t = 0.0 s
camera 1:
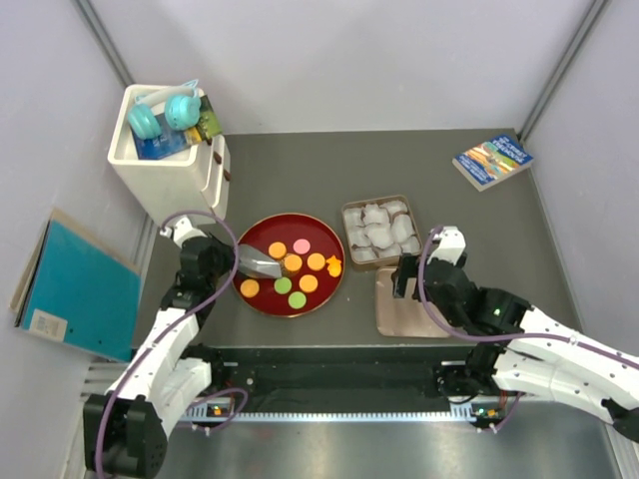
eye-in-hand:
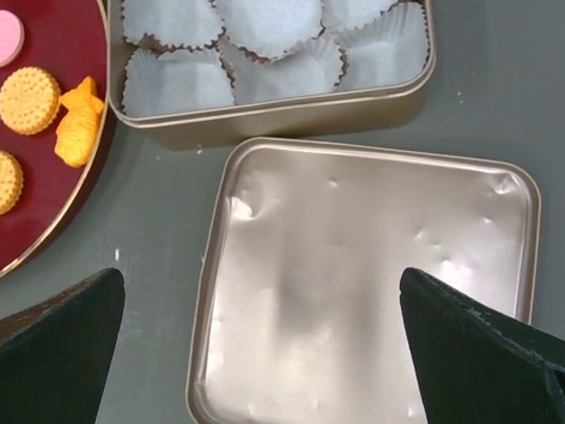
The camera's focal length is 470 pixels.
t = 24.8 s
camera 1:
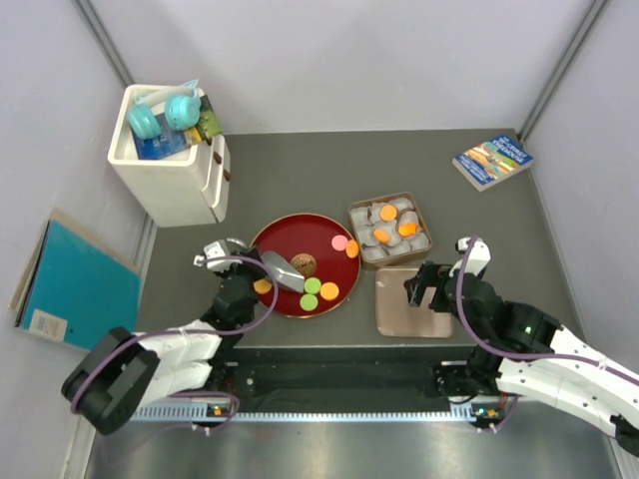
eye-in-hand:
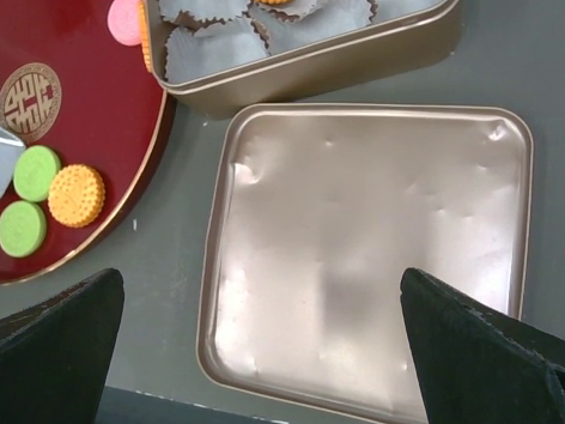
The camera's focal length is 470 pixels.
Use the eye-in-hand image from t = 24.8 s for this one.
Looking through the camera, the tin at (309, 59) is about 26.9 centimetres away.
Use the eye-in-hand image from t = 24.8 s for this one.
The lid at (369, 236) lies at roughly 29.0 centimetres from the camera.
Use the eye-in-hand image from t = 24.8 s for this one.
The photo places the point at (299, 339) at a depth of 29.4 centimetres.
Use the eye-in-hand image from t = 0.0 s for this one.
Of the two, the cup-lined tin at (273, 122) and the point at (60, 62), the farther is the point at (60, 62).
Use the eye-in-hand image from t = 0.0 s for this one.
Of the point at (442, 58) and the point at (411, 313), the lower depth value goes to the point at (411, 313).
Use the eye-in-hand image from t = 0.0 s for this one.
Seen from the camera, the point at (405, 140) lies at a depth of 29.3 centimetres.
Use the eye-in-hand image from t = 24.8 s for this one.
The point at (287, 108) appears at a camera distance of 31.4 centimetres.
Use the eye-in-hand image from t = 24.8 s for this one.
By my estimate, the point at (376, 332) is 28.1 centimetres from the camera.
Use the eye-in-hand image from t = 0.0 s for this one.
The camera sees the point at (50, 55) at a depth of 34.3 centimetres.
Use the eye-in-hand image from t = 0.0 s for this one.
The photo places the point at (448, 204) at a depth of 28.0 centimetres.
